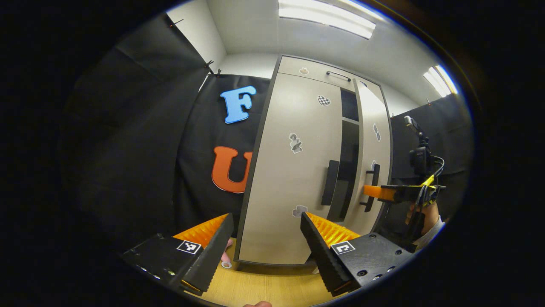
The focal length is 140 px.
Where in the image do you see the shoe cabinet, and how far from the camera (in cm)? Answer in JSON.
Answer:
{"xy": [298, 68], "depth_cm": 42.0}

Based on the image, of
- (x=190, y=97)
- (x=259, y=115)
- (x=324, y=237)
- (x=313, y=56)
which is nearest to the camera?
(x=324, y=237)

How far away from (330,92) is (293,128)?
0.735ft

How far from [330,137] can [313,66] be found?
0.36 metres

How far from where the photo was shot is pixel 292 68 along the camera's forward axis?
41.8 cm

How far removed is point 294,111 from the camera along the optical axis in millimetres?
384

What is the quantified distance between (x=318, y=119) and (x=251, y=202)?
33.5 cm

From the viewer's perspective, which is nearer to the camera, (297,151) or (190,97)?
(297,151)

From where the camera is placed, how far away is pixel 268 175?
35.5 cm

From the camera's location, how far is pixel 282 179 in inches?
13.98

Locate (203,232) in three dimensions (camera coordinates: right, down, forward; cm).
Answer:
(-5.8, 7.5, 8.9)

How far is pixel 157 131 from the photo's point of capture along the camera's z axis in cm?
47.6

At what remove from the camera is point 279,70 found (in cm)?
41.2

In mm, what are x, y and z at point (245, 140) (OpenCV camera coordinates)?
(-162, -105, 837)

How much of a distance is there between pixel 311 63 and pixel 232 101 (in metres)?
0.62

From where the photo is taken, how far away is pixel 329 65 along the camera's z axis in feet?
1.44

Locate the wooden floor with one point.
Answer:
(264,285)

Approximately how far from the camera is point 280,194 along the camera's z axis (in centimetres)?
34.9

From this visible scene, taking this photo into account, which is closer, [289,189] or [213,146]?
[289,189]
